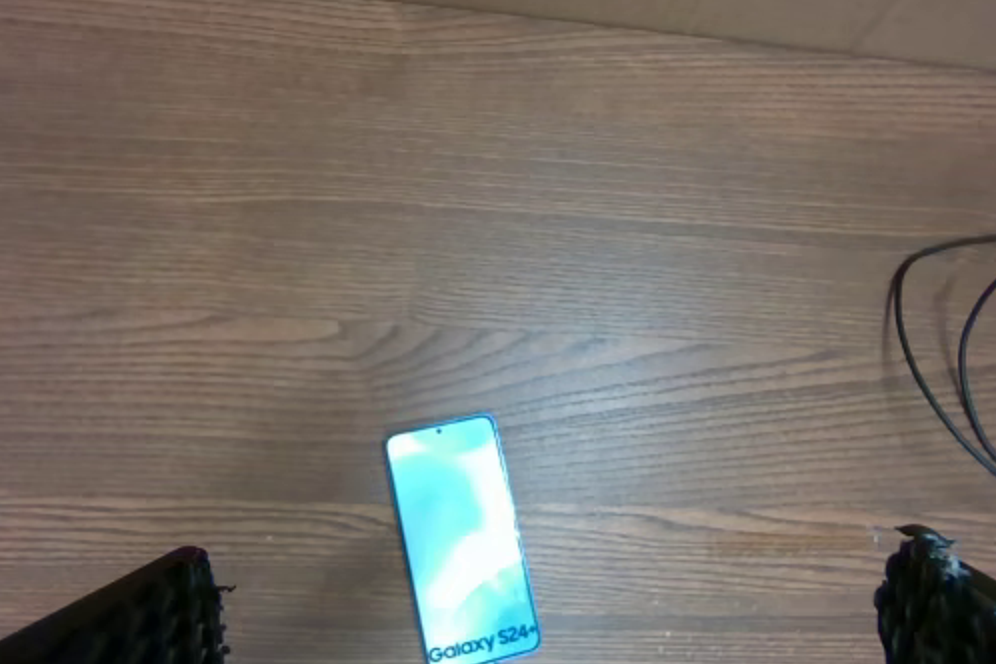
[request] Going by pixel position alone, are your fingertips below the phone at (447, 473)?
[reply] Yes.
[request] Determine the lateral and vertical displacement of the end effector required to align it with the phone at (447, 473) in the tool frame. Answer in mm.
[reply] Left 57mm / down 190mm.
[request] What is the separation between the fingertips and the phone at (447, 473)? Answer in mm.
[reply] Approx. 346mm.
